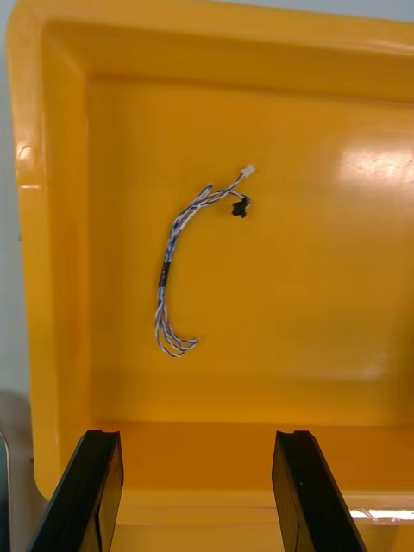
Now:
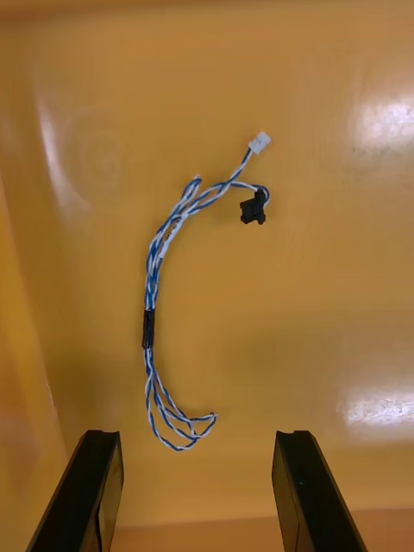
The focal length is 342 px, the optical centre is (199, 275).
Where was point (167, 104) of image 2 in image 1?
[198, 140]
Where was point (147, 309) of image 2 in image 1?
[165, 261]
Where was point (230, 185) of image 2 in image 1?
[228, 192]
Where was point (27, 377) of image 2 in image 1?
[83, 294]
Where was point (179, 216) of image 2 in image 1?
[195, 206]
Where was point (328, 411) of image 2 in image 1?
[270, 347]
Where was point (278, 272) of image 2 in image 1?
[249, 250]
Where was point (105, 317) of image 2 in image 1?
[137, 264]
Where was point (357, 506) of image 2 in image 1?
[282, 419]
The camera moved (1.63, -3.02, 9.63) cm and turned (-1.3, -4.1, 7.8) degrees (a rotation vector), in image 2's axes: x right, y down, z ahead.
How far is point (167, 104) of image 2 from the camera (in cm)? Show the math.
Same point in image 1: (198, 140)
Lens distortion: small
Corrected for the turn = (198, 140) rotated by (1.3, 4.1, -7.8) degrees = (203, 131)
Disparity in x = 203 - 167 = 36 px
Pixels from centre = 203 - 199 = 4 px
Depth = (focal length * move right - pixels from centre * move ahead) / disparity = (342 * 1.63 - 4 * 9.63) / 36 = (557.46 - 38.52) / 36 = 518.94 / 36 = 14.4 cm
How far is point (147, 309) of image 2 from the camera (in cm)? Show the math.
Same point in image 1: (165, 261)
Lens distortion: small
Corrected for the turn = (165, 261) rotated by (1.3, 4.1, -7.8) degrees = (187, 256)
Disparity in y = 256 - 309 = -53 px
Pixels from centre = 256 - 275 = -19 px
Depth = (focal length * move down - pixels from centre * move ahead) / disparity = (342 * (-3.02) - (-19) * 9.63) / (-53) = (-1032.84 - (-182.97)) / (-53) = -849.87 / (-53) = 16.0 cm
